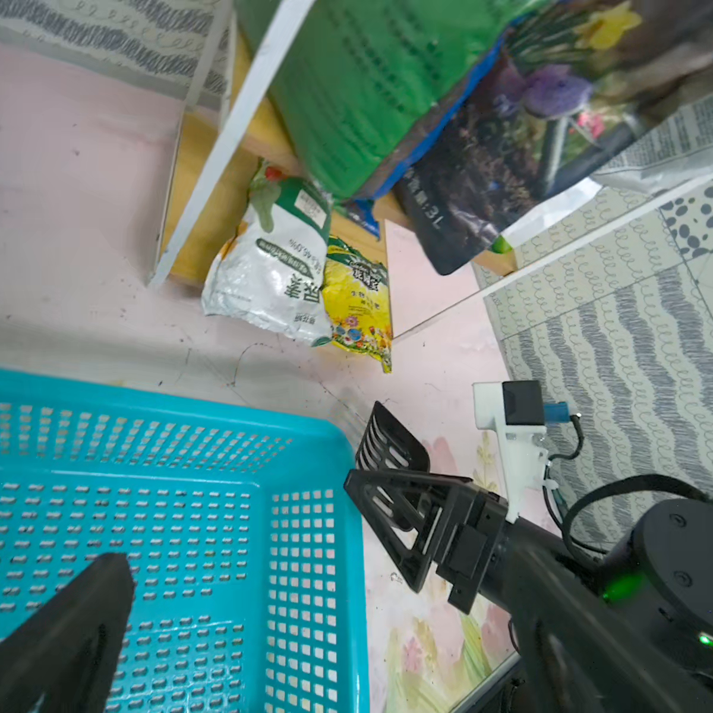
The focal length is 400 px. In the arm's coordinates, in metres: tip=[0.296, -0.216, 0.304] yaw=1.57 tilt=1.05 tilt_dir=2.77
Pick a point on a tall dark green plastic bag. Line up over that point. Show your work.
Tall dark green plastic bag: pixel (372, 80)
Going straight down, the gripper lands at: (127, 569)
Offset right in the image ≈ 0.029 m
Offset up in the image ≈ 0.199 m
Image right, in the arm's axes = (cos(yaw), sin(yaw)) = (cos(1.57), sin(1.57)) = (0.001, 1.000)
Image up, in the arm's axes = (-sin(yaw), cos(yaw)) = (-1.000, 0.001)
Move = offset right * image right + offset up * image up = 0.029 * (0.001, 1.000) + 0.199 * (-1.000, 0.001) = (-0.199, 0.029) m
Target = tip + move = (0.296, -0.216) + (-0.199, 0.029) = (0.097, -0.187) m
Distance to move = sqrt((-0.199)^2 + 0.029^2) = 0.201 m
Already lined up (within 0.02 m)? 0.201 >= 0.02, so no
